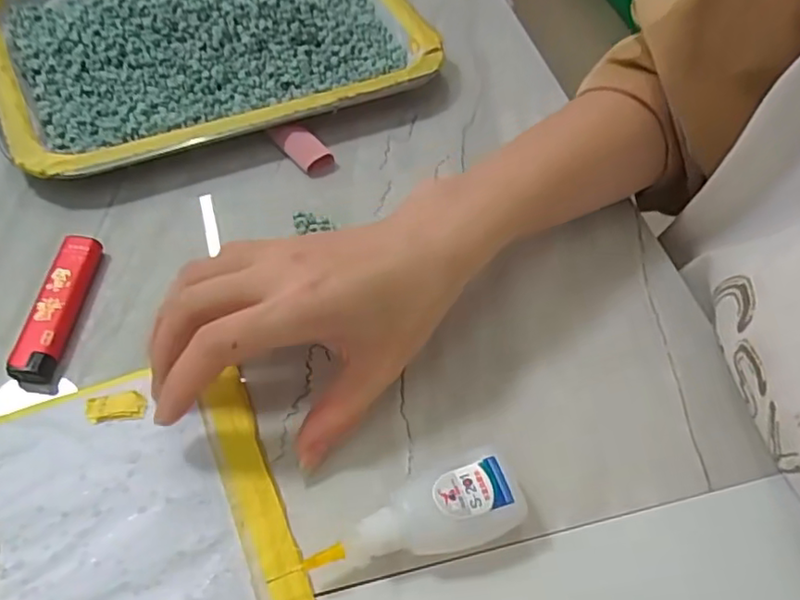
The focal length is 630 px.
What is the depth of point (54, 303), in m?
0.293
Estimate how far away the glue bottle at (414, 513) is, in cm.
24.8
